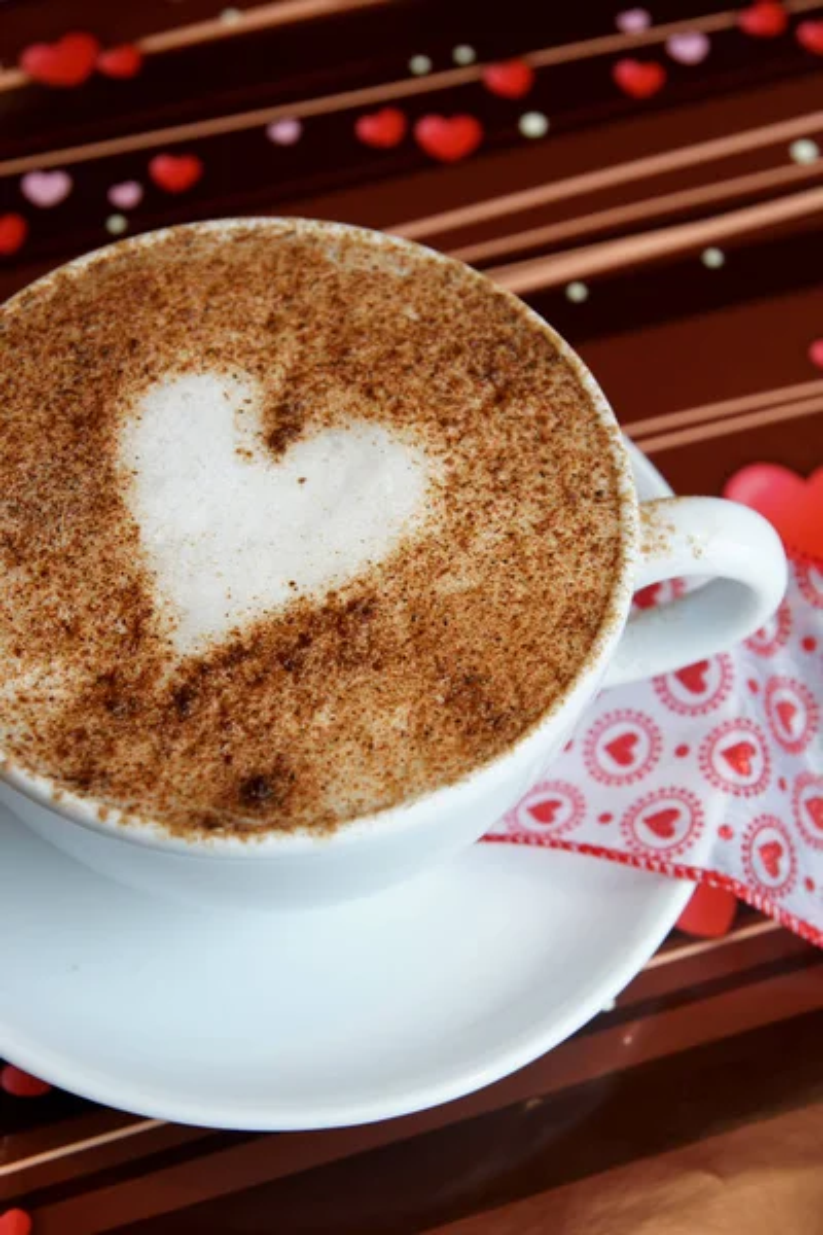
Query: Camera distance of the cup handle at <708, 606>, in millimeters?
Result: Close to 329 millimeters.
